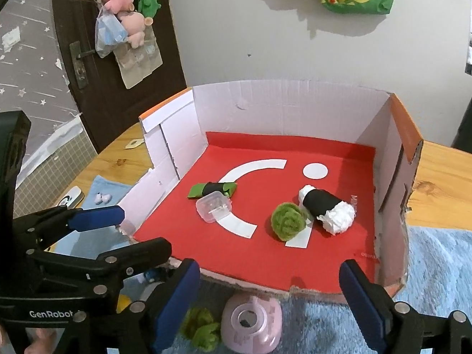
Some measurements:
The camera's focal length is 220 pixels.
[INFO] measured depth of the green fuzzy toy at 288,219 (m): 0.20
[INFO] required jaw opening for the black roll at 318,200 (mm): 29
